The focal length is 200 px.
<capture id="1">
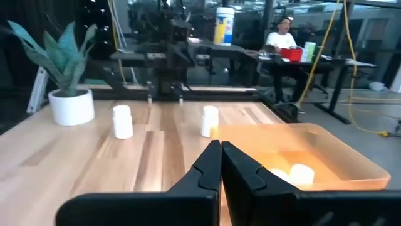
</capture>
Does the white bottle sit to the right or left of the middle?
left

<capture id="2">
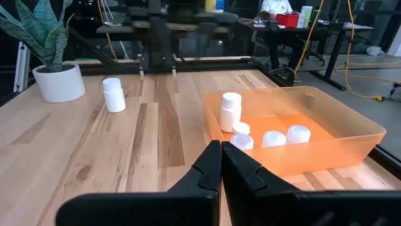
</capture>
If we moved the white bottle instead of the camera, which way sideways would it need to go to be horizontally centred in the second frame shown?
right

